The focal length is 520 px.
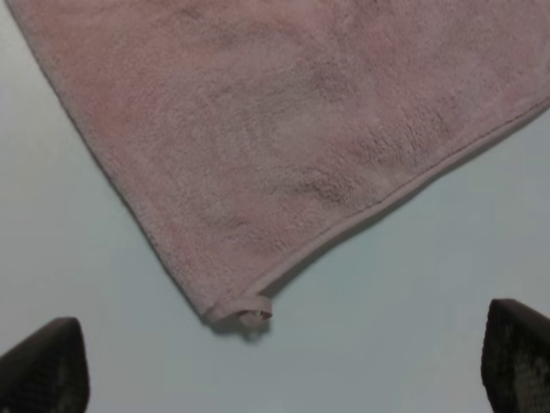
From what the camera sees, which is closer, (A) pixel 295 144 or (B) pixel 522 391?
(B) pixel 522 391

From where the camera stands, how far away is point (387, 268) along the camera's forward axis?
0.328 metres

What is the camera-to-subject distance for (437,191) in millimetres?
345

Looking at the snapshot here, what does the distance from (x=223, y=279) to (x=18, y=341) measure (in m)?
0.109

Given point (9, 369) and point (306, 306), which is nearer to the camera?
point (9, 369)

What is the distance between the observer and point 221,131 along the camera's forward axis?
0.990 ft

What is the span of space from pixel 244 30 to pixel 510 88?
7.20 inches

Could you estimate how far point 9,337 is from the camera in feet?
0.889

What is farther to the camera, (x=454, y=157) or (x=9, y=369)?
(x=454, y=157)

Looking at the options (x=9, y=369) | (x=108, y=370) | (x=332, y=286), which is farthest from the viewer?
(x=332, y=286)

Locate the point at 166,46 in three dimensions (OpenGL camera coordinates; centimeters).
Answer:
(-6.3, 9.1, -29.9)

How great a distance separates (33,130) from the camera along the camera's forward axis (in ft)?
0.943

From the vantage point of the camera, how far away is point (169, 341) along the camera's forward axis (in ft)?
0.952

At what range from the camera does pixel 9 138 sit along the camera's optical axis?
0.930ft

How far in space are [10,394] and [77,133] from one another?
0.769 feet

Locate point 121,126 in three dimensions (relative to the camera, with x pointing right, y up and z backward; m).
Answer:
(-0.085, 0.044, -0.288)

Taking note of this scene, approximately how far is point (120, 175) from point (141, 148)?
0.019 metres

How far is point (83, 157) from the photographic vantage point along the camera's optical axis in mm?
293

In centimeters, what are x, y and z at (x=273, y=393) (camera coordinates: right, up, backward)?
(-0.2, -10.6, -30.1)

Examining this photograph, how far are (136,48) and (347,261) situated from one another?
0.175 metres

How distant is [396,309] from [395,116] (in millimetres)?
120

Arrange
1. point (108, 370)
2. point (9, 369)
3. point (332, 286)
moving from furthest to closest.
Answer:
point (332, 286)
point (108, 370)
point (9, 369)

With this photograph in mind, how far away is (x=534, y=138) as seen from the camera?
369 mm
